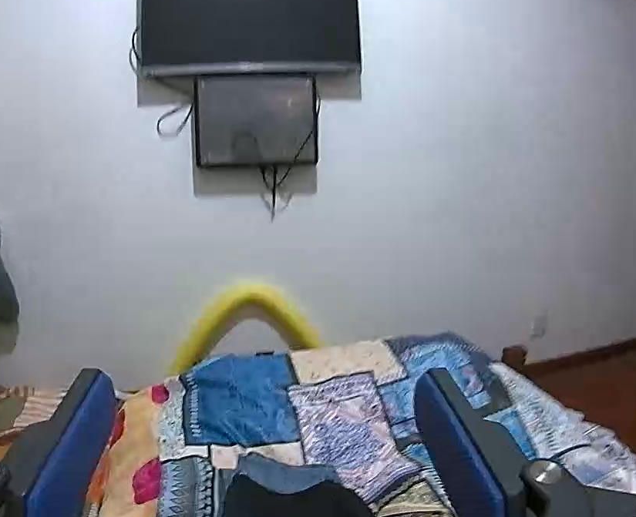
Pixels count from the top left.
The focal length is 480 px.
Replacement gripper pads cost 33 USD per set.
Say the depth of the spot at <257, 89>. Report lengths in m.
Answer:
1.41
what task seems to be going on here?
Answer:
No clear task is visible; the gripper is just open in front of a bed with a patchwork cover.
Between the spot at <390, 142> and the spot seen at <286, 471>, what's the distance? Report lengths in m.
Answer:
1.22
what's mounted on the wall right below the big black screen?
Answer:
A grey rectangular panel with a dark frame is right below it.
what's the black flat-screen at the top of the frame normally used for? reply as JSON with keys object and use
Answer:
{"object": "flat-screen TV", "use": "watching video"}
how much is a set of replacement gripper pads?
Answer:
A set of replacement gripper pads costs 33 USD.
